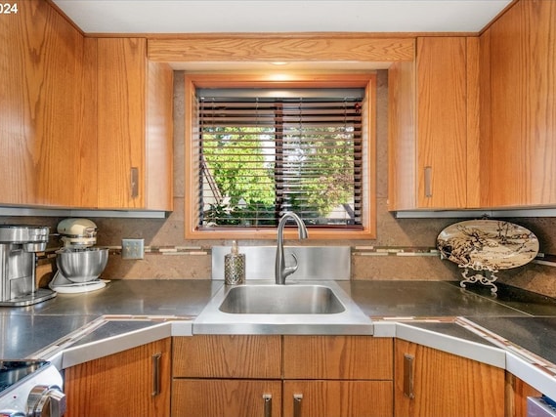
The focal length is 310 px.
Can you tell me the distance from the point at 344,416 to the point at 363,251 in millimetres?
857

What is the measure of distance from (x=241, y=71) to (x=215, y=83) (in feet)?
0.54

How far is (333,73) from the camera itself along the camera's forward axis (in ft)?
5.60

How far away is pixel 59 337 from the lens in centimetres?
91

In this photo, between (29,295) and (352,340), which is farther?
(29,295)

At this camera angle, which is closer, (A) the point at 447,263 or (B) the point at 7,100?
(B) the point at 7,100

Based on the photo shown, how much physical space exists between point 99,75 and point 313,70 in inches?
40.7

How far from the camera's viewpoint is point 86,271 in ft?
4.80

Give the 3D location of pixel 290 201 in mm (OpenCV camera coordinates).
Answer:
(75, -40, 1814)

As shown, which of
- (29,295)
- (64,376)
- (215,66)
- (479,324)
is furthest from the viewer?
(215,66)

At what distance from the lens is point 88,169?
56.1 inches

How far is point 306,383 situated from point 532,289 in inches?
46.1

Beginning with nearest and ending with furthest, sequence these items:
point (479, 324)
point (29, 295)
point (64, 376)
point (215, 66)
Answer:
point (64, 376), point (479, 324), point (29, 295), point (215, 66)

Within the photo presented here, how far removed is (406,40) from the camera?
4.63 feet

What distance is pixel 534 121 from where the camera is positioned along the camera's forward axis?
3.47 ft

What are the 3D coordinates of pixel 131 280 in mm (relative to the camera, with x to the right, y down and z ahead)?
(-781, 386, 1700)

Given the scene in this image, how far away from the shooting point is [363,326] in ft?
3.35

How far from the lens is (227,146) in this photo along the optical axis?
5.98 feet

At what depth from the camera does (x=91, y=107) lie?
1423 mm

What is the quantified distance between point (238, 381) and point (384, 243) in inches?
41.0

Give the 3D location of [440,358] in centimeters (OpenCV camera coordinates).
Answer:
(49, 45, 94)

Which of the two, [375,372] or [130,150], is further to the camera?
[130,150]

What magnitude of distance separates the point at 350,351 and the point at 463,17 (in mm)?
1392
